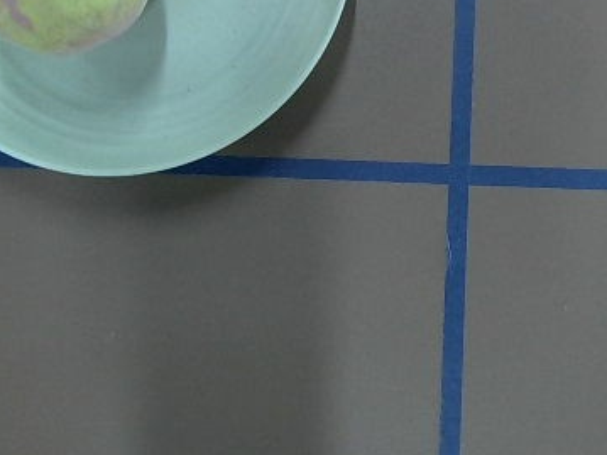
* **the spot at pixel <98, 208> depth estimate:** 40.7cm
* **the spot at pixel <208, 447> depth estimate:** 40.3cm
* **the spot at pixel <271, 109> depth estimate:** 37.0cm
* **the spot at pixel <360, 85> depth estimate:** 39.3cm
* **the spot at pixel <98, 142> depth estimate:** 39.0cm
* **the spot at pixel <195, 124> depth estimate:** 38.7cm
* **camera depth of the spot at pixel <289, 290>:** 39.8cm
